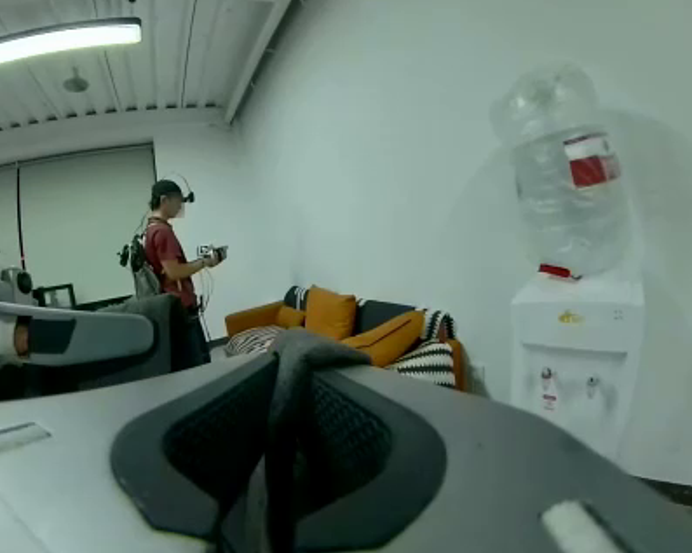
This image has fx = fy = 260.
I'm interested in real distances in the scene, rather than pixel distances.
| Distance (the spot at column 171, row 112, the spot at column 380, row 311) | 3.13 m |
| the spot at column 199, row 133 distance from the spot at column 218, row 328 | 2.36 m |
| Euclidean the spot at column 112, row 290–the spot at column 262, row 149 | 2.30 m |
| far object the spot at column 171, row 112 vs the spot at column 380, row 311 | The spot at column 171, row 112 |
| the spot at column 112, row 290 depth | 2.24 m |
